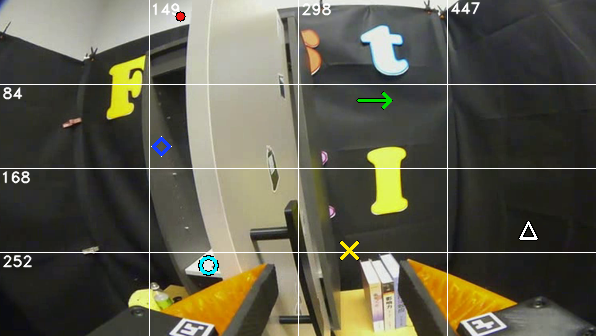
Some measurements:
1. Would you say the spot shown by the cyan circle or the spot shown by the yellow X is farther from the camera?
From the camera's viewpoint, the farther of the spot shown by the cyan circle and the spot shown by the yellow X is the spot shown by the yellow X.
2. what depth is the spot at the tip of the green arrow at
Measured from the camera, the spot at the tip of the green arrow is 0.952 metres away.
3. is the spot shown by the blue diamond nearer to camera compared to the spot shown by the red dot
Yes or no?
Yes
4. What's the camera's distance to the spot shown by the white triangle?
The scene depth at the spot shown by the white triangle is 0.592 metres.
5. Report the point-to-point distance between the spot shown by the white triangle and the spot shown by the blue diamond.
The spot shown by the white triangle and the spot shown by the blue diamond sit about 1.130 metres from each other.
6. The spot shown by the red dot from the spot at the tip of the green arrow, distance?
The vector from the spot shown by the red dot to the spot at the tip of the green arrow has a length of 1.103 metres.
